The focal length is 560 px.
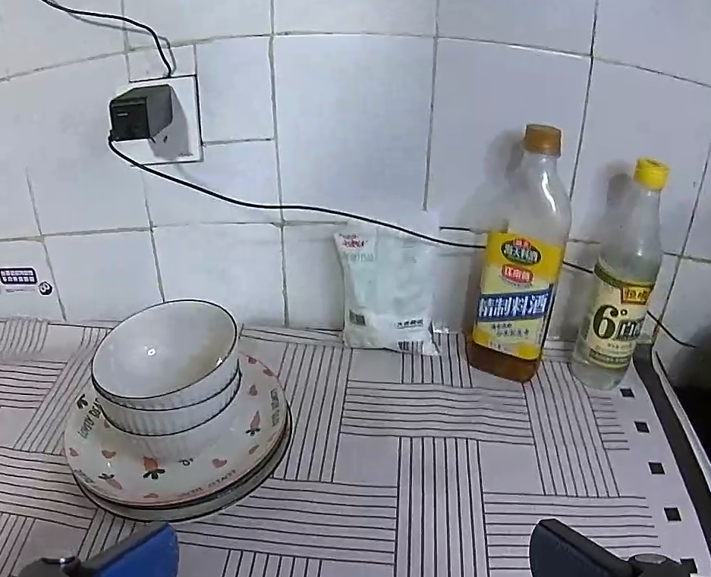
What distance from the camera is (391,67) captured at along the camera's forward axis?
49.9cm

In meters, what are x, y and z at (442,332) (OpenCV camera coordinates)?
(0.094, 0.047, 0.619)

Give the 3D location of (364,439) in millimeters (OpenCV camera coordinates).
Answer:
(8, 130, 482)

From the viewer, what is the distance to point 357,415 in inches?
20.00

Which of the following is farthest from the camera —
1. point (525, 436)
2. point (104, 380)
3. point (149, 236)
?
point (149, 236)

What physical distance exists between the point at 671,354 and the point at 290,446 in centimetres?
47.1

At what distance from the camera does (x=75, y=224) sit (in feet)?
1.947

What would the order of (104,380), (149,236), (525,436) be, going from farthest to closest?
(149,236), (525,436), (104,380)

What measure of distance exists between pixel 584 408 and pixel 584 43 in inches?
13.94

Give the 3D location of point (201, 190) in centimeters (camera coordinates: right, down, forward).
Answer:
(-15.6, -10.4, 56.8)

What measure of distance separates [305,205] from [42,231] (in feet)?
1.030

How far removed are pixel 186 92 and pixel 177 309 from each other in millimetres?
216

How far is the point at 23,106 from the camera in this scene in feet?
1.716

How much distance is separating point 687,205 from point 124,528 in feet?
2.038

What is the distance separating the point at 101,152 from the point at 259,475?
378 millimetres

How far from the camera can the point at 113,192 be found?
574 mm

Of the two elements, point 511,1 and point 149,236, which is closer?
point 511,1

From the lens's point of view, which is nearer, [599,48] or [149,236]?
[599,48]

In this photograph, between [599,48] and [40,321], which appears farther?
[40,321]

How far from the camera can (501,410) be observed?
517 mm

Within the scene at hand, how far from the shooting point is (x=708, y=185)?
51.8 centimetres

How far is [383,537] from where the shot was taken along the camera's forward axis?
0.394m

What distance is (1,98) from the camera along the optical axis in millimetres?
516
